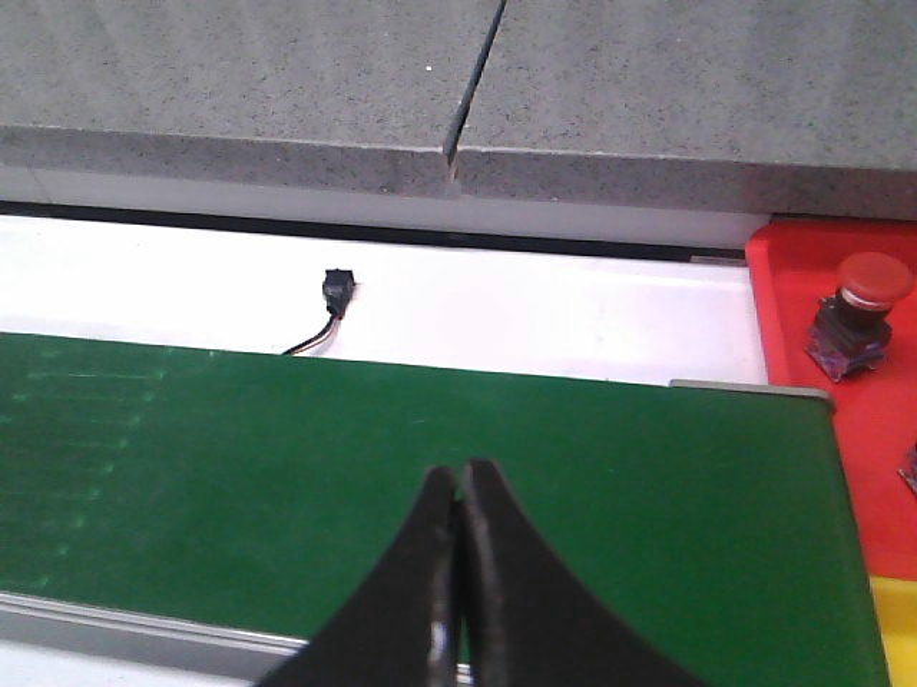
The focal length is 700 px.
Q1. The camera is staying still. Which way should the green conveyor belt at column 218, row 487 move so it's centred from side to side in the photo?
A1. right

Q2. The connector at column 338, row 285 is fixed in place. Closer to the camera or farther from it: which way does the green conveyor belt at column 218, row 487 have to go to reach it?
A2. farther

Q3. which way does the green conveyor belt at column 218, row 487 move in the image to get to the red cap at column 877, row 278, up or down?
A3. up

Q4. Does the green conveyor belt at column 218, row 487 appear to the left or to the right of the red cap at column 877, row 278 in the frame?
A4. left

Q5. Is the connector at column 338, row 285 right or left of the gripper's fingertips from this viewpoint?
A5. left

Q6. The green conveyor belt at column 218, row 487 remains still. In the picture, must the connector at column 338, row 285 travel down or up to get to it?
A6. down

